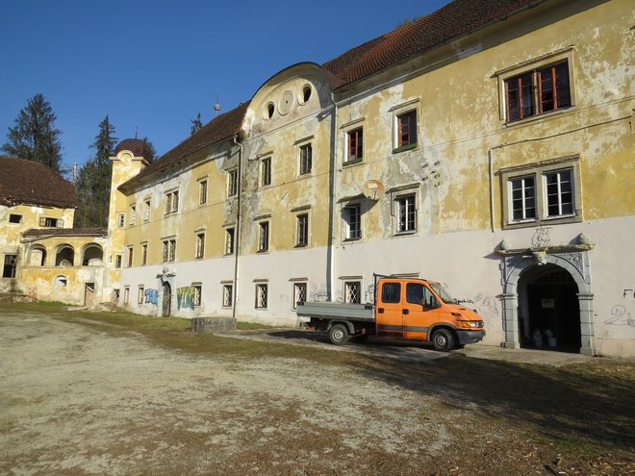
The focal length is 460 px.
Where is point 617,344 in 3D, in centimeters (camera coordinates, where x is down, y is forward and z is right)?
(284, 1236, 798)

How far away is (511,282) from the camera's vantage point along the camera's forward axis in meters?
14.4

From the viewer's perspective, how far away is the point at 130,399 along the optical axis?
706 cm

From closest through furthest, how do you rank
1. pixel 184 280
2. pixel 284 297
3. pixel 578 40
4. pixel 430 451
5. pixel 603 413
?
pixel 430 451 < pixel 603 413 < pixel 578 40 < pixel 284 297 < pixel 184 280

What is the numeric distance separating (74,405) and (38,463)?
232 cm

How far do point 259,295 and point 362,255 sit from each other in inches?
275

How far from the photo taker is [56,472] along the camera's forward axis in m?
4.34

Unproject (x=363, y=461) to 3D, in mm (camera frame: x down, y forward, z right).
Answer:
(2300, 4785, 471)

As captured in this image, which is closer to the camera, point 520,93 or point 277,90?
point 520,93

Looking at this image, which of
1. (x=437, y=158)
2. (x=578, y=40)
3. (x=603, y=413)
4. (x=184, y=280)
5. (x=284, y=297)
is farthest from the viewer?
(x=184, y=280)

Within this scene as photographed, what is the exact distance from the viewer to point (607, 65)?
13.3 m

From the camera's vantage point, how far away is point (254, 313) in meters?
23.3

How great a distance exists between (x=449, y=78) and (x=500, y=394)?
1238cm

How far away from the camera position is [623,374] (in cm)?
998

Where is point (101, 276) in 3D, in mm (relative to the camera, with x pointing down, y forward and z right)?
(3024, 36500, -16975)

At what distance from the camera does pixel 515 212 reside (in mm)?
14727

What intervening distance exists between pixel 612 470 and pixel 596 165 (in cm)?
1078

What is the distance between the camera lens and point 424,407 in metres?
7.03

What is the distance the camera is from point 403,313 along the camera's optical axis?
13344 mm

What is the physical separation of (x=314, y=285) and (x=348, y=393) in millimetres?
12763

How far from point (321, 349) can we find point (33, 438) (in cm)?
869

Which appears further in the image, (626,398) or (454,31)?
(454,31)
